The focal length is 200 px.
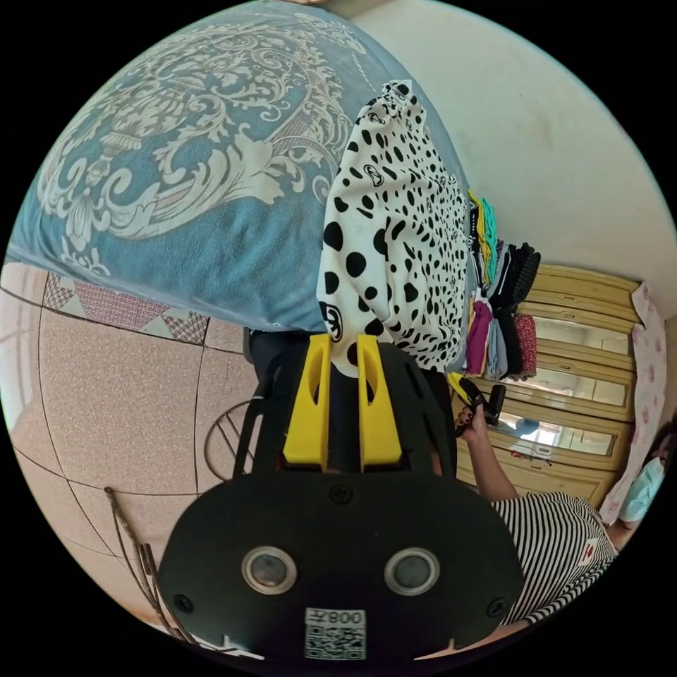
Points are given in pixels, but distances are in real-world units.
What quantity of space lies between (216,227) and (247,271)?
0.160 feet

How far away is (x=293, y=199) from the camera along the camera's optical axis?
0.550 ft

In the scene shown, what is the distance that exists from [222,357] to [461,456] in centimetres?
214.8

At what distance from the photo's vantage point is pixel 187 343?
648 millimetres

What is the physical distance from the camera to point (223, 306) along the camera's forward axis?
0.205 m

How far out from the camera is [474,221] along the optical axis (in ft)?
2.800

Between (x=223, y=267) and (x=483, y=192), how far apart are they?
167.0 centimetres

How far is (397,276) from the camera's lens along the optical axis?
29.4 centimetres

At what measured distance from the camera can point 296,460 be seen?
0.060 metres

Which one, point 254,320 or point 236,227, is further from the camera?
point 254,320

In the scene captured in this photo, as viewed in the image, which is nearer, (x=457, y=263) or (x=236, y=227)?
(x=236, y=227)

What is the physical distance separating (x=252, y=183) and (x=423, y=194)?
447 mm

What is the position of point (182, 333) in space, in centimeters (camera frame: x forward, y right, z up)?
(62.9, -62.7, 4.3)

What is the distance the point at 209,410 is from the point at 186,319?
0.405 m

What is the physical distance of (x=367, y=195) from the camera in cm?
23.0

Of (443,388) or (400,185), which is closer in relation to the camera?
(400,185)

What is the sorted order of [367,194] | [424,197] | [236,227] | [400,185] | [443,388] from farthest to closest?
[443,388] > [424,197] > [400,185] > [367,194] > [236,227]

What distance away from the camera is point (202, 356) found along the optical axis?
0.700m

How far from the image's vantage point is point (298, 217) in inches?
6.82

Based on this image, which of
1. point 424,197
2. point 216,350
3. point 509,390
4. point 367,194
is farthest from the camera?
point 509,390

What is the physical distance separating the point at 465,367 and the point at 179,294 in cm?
116.5

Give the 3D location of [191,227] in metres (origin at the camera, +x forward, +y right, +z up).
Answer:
(0.112, -0.118, 0.092)

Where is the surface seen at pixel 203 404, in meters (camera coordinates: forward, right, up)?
(0.717, -0.603, -0.264)
